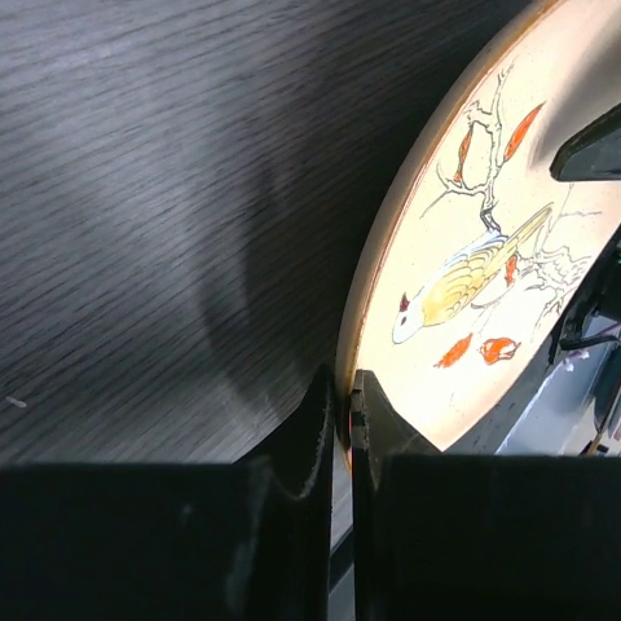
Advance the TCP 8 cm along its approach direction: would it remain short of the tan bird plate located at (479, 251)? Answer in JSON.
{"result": false}
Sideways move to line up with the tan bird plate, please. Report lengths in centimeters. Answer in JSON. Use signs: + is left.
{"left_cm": -4.8}
